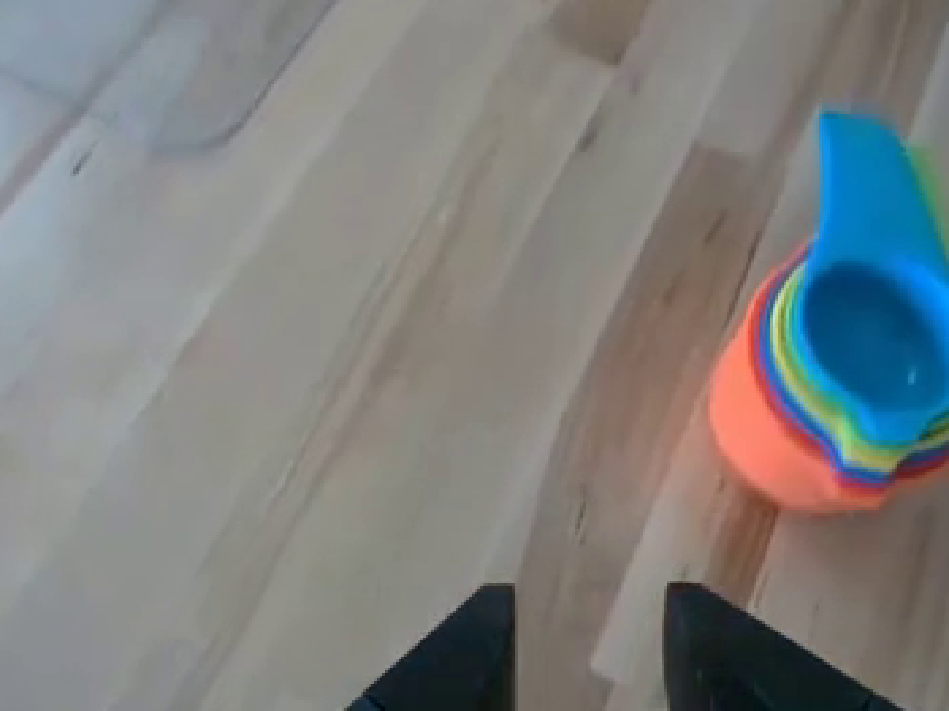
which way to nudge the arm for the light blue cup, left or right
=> right
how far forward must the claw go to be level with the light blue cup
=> 0.184m
